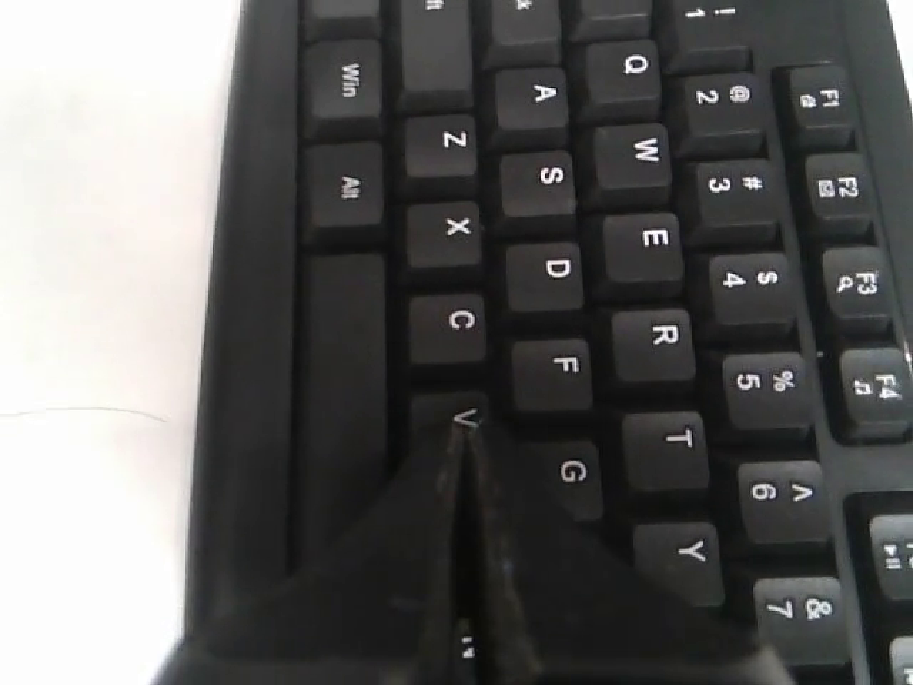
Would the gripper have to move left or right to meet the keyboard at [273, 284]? left
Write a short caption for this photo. Black keyboard on a white surface
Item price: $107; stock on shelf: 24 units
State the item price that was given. $107
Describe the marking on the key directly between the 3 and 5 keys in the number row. It has a white number 4 with a dollar sign.
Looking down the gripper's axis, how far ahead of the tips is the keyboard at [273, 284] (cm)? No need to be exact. 4
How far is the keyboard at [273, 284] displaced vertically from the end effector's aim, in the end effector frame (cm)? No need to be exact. up 3
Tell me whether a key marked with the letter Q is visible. Yes, it is.
